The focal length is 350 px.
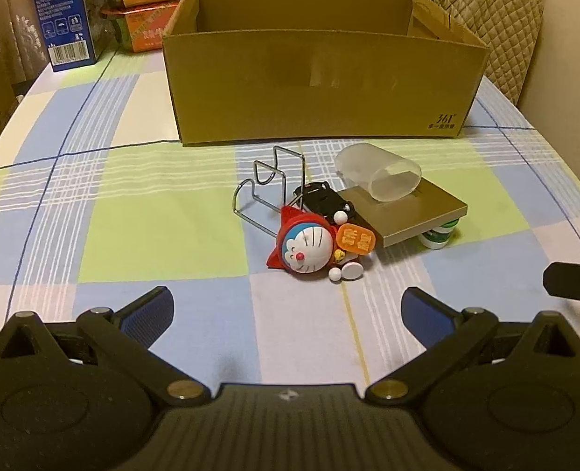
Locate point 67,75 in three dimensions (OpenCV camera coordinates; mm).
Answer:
(-371, -258, 446)

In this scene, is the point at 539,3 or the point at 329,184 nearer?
the point at 329,184

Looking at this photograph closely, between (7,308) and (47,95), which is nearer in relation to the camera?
(7,308)

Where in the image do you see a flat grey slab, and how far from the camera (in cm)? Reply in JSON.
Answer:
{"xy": [413, 213], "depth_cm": 26.8}

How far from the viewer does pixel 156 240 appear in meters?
0.282

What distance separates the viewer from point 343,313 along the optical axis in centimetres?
25.1

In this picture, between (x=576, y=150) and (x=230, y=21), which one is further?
(x=576, y=150)

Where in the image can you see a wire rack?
(269, 194)

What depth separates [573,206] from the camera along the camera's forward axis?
1.074 ft

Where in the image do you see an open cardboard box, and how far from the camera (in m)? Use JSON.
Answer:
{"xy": [324, 82], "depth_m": 0.308}

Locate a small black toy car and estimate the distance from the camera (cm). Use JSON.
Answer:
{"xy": [324, 201], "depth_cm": 29.1}

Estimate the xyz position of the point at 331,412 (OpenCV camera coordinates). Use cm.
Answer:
(0.8, 3.2, 5.7)

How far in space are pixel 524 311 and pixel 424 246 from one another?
0.113 metres

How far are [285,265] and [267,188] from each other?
0.098 m

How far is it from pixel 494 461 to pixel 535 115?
1.139m

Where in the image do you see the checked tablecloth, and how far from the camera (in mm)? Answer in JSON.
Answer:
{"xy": [157, 227], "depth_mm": 290}

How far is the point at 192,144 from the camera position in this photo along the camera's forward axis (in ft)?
1.173

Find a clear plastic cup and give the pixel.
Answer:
(383, 180)

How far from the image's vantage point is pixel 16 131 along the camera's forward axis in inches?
14.29

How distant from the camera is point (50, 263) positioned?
25.8 cm

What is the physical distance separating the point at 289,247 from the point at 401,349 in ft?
0.366

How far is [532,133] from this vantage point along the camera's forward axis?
1.366 ft

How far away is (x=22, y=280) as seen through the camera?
244 mm
